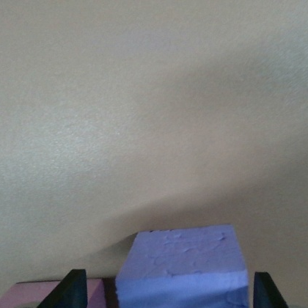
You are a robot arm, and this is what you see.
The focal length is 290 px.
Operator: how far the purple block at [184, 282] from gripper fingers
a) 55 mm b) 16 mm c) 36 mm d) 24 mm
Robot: c
